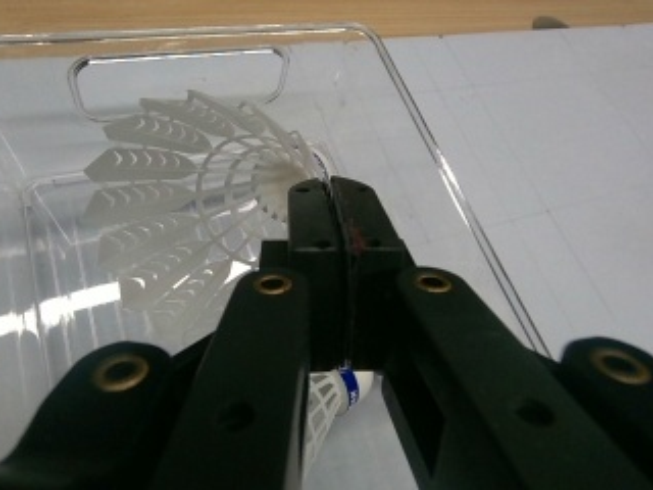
From where the camera stands, is the spot at (282, 337) or the spot at (539, 248) closer?
the spot at (282, 337)
Which is closer to where the photo was taken from, the spot at (441, 178) or the spot at (423, 439)?
the spot at (423, 439)
Depth estimate for the spot at (617, 366), please. Report lengths in millimetres. A rough figure will do. Spell it out.
sixty-four millimetres
Which of the spot at (456, 129) or the spot at (129, 325) is the shorter distance from the camera?
the spot at (129, 325)
How far from the spot at (617, 366) is the spot at (129, 325), in millimetres? A rough figure will do. Spell it out.
one hundred seventy-one millimetres
